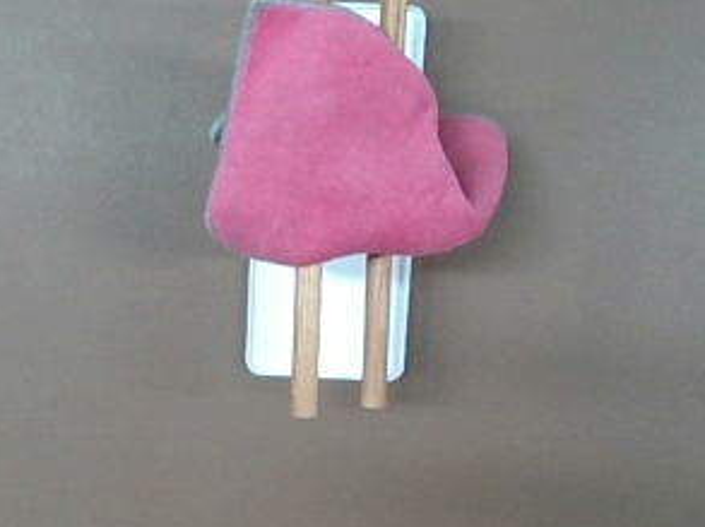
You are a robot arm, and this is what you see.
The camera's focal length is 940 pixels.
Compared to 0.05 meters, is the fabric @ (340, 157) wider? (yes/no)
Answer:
yes
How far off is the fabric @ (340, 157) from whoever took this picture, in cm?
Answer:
47.6 centimeters
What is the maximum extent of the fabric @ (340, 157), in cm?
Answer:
16.0 centimeters
